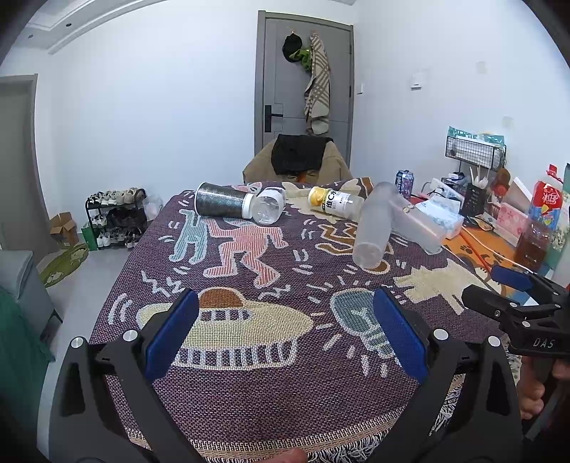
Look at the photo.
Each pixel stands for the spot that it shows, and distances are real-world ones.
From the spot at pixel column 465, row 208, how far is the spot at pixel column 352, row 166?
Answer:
1.40 meters.
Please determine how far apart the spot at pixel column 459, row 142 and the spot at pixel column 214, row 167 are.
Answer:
1.77 meters.
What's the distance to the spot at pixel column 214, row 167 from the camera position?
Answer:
1.78 meters.
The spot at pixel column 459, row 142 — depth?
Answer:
0.66 meters.
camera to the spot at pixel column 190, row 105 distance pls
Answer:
1.49 meters.
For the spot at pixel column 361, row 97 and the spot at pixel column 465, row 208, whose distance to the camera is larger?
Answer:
The spot at pixel column 361, row 97.
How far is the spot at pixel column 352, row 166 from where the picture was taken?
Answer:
1.94 meters.
